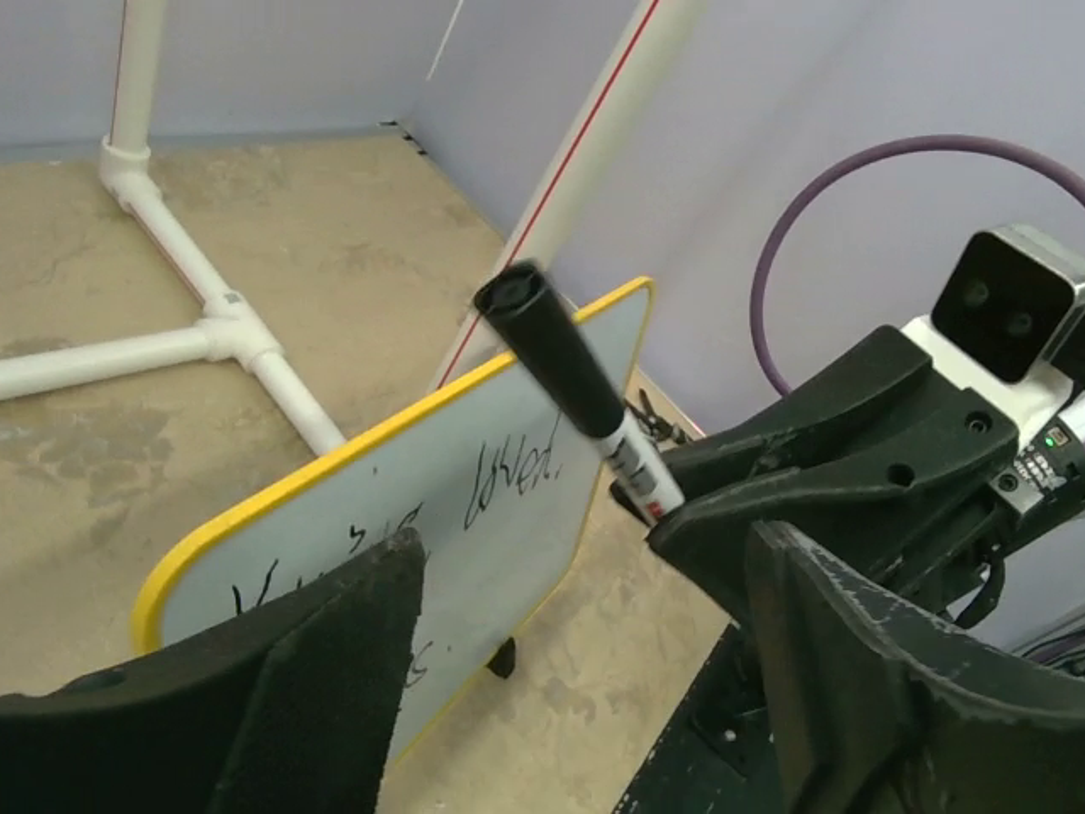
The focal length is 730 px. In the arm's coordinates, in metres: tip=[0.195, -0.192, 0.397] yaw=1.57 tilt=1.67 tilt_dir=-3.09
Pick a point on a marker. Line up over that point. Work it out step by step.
Marker: pixel (517, 304)
Where the gripper would land: below the image
Offset right in the image ≈ -0.038 m
Offset up in the image ≈ -0.003 m
Image right, in the arm's axes = (cos(yaw), sin(yaw)) = (cos(1.57), sin(1.57)) = (0.001, 1.000)
Image up, in the arm's axes = (-sin(yaw), cos(yaw)) = (-1.000, 0.001)
Move = offset right × image right + offset up × image up = -0.038 × (0.001, 1.000) + (-0.003) × (-1.000, 0.001) = (0.003, -0.038) m
Target = tip + move = (0.195, -0.192) + (0.003, -0.038) = (0.198, -0.230) m
Length of the move = √(0.003² + (-0.038)²) = 0.038 m
Lined up already (within 0.02 m)? 0.038 ≥ 0.02, so no
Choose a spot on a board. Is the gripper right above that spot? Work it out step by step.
Board: pixel (473, 470)
Where the gripper would land: below the image
Offset right in the image ≈ 0.012 m
Offset up in the image ≈ 0.154 m
Image right, in the arm's axes = (cos(yaw), sin(yaw)) = (cos(1.57), sin(1.57)) = (0.001, 1.000)
Image up, in the arm's axes = (-sin(yaw), cos(yaw)) = (-1.000, 0.001)
Move = offset right × image right + offset up × image up = 0.012 × (0.001, 1.000) + 0.154 × (-1.000, 0.001) = (-0.154, 0.012) m
Target = tip + move = (0.195, -0.192) + (-0.154, 0.012) = (0.041, -0.180) m
Length of the move = √((-0.154)² + 0.012²) = 0.154 m
Lined up (within 0.02 m)? 0.154 ≥ 0.02, so no
